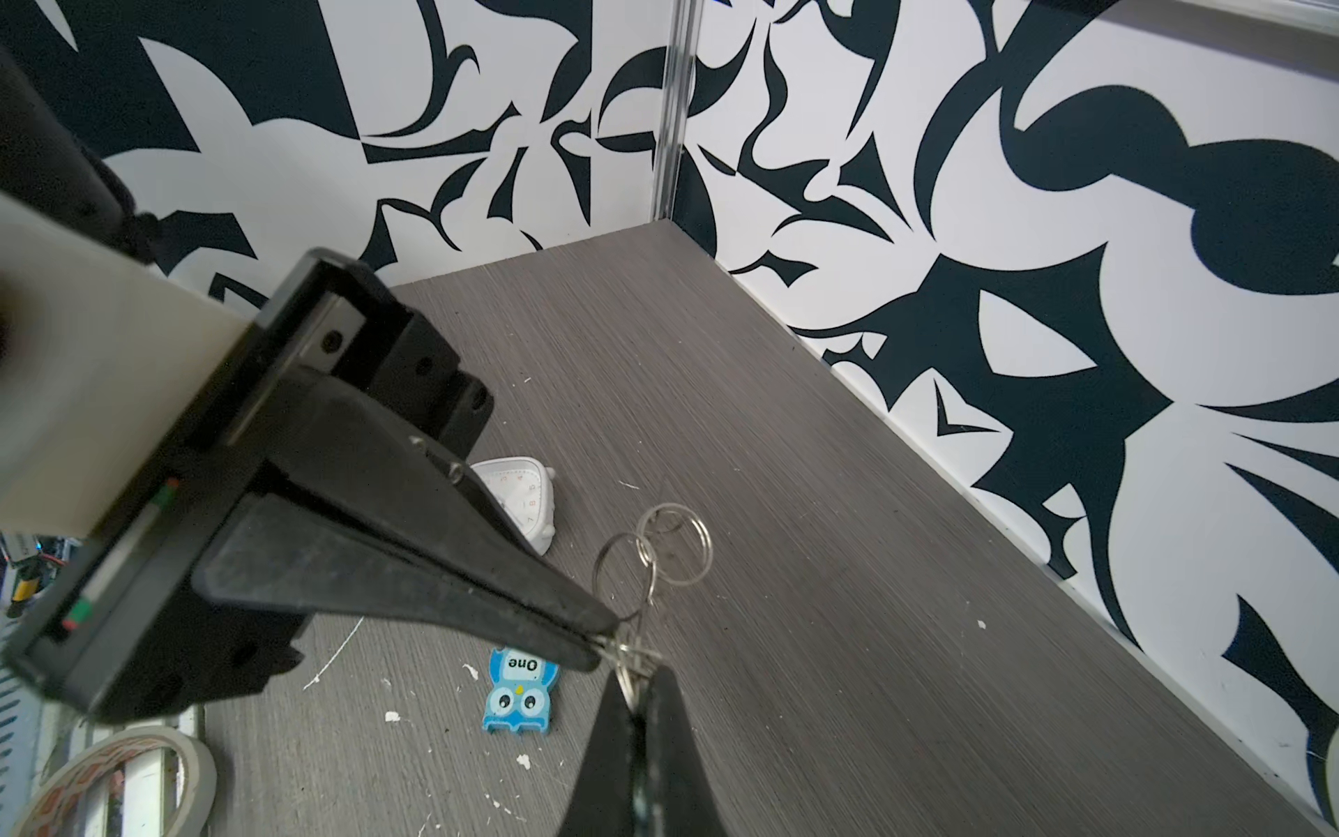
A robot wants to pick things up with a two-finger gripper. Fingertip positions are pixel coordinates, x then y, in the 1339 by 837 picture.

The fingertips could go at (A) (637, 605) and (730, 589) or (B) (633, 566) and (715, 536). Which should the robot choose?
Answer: B

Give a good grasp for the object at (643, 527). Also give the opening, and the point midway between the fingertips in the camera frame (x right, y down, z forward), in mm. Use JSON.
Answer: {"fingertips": [[629, 530], [717, 564]], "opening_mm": 90, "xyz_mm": [31, 112, 454]}

